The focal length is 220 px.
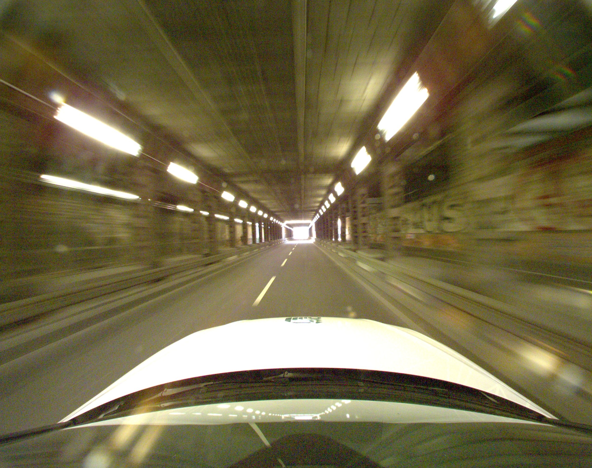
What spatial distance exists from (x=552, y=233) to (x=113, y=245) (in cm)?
2039

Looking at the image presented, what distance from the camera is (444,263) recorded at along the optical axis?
475 cm

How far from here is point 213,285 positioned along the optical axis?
717 centimetres

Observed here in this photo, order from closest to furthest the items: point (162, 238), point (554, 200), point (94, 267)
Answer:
1. point (554, 200)
2. point (94, 267)
3. point (162, 238)

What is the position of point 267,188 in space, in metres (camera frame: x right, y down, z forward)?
(-2.19, -2.97, 15.02)

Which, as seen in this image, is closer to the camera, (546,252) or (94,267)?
(546,252)

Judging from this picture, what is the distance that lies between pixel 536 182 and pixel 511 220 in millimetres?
1715

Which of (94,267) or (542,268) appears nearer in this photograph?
(542,268)

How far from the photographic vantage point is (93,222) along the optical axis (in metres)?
11.6

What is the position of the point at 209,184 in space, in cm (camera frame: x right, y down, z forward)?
(-474, -247, 1158)

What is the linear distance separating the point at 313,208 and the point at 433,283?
2385 centimetres

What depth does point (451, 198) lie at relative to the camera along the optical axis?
518 inches

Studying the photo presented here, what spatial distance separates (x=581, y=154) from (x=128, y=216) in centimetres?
2109

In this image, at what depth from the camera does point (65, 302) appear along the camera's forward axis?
160 inches

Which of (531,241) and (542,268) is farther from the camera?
(531,241)

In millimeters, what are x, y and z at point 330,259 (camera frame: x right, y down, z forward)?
(1855, 1605, 13465)

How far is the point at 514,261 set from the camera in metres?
7.94

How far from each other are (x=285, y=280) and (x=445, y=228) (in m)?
11.7

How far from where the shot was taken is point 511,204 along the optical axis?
9.44 m

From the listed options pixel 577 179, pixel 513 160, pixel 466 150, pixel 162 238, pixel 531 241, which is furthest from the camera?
pixel 162 238

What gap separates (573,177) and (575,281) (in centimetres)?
454

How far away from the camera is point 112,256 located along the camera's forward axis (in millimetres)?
12700

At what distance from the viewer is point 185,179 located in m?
8.95
